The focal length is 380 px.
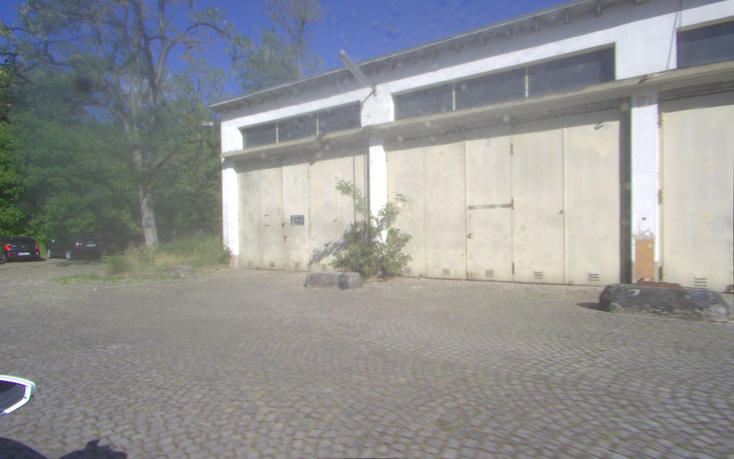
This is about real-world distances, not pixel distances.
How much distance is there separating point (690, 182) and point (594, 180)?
1560mm

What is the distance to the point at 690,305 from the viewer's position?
519 cm

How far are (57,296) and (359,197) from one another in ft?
24.8

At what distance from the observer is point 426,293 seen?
7949mm

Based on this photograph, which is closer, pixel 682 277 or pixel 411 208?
pixel 682 277

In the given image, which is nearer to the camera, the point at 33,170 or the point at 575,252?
the point at 575,252

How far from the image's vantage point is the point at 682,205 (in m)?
7.12

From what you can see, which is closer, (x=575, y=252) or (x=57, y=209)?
(x=575, y=252)

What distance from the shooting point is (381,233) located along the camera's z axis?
961 cm

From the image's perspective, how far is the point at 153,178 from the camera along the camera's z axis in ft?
49.2

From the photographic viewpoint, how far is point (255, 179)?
12.9 meters

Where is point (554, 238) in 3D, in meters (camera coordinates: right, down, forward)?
(4.11, 0.04, 8.25)

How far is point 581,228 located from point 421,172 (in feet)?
12.9

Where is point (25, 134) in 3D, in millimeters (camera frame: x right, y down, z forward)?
(-24895, -7163, 27326)

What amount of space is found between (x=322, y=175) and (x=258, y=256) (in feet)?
12.2

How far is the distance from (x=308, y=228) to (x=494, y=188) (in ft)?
18.7

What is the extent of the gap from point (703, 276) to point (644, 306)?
8.98 ft

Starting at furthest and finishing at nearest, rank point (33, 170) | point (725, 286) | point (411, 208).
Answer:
point (33, 170)
point (411, 208)
point (725, 286)

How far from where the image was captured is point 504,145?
8.74 meters

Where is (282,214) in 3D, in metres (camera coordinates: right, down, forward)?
(-2.78, -0.70, 12.31)

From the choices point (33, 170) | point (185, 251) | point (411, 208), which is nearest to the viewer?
point (411, 208)

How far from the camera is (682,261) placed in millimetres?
7122

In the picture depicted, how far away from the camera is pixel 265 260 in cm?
1272
